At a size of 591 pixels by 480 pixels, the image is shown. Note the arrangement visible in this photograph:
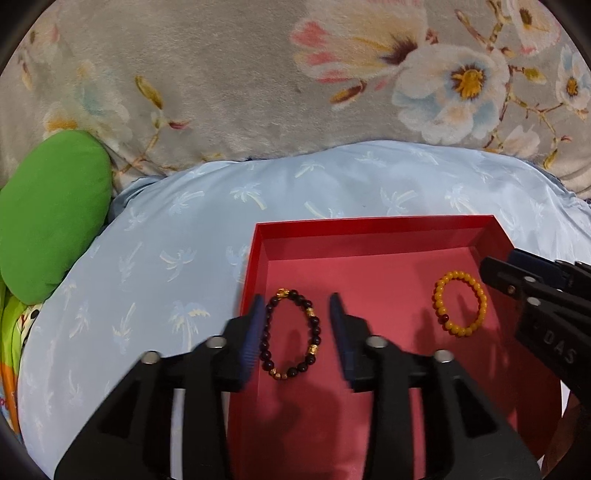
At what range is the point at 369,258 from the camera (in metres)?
0.206

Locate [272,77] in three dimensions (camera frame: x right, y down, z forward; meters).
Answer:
(-0.030, -0.212, 0.241)

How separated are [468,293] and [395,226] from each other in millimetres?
102

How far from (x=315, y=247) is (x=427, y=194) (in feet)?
0.497

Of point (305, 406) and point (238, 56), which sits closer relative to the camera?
point (305, 406)

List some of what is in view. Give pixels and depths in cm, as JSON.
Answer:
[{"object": "floral blanket", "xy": [221, 74], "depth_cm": 22.9}, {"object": "red tray", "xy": [369, 225], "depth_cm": 18.1}]

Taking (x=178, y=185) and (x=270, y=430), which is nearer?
(x=270, y=430)

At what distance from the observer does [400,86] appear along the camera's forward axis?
0.239 meters

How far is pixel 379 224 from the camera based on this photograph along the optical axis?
0.180 m

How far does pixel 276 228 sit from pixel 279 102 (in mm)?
203

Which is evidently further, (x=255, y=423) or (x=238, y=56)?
(x=238, y=56)

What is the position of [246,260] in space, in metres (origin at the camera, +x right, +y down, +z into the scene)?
(-0.047, 0.020, 0.212)

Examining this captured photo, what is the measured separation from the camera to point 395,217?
17.5cm

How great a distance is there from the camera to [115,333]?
16.7cm

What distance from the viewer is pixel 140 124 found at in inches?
10.78

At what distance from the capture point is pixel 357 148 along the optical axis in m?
0.313

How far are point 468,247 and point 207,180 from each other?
0.343 m

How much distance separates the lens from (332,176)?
0.886 feet
